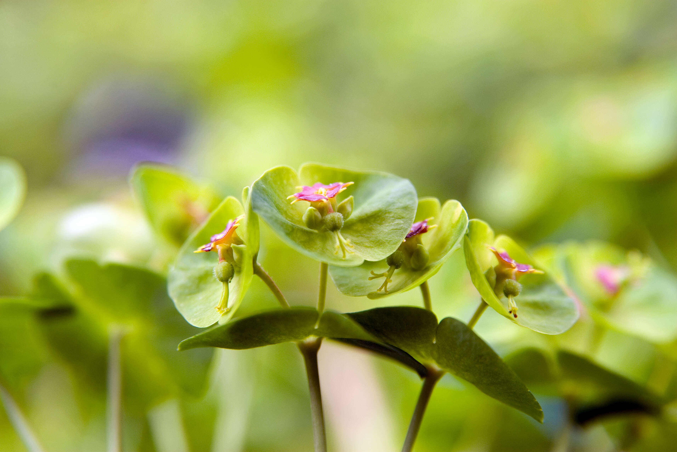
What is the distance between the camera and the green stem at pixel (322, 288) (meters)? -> 0.104 m.
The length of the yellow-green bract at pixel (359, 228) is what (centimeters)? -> 2.4 cm.
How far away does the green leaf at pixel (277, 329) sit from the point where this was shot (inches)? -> 3.9 in.
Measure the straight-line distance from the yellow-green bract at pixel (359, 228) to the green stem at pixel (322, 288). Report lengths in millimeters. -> 11 mm.
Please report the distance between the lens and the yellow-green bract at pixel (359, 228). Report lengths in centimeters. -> 10.9 cm.
